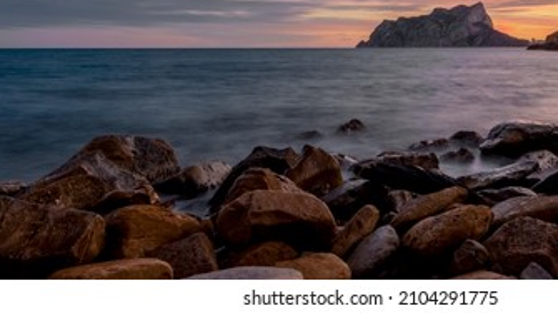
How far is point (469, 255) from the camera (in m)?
3.029
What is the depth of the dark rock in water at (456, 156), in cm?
745.1
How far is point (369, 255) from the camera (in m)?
3.156
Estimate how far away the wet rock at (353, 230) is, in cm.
339.3
